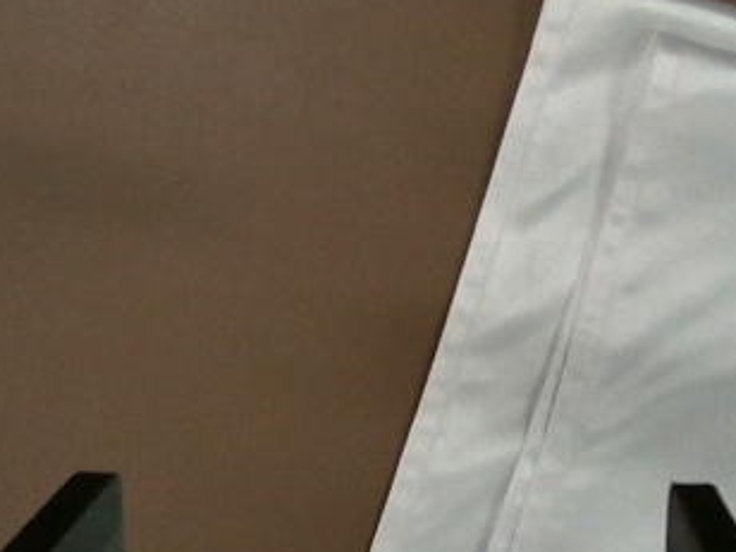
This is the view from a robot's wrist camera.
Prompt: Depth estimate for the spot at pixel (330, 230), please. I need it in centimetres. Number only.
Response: 35.9

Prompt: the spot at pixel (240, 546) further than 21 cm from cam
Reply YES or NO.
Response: YES

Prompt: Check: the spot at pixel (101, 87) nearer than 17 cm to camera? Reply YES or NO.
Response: NO

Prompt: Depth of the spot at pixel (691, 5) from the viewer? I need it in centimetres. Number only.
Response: 32.7

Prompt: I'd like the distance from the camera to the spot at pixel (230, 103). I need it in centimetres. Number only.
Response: 35.3

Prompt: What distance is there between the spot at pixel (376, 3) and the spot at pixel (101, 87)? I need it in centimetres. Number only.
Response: 10.9

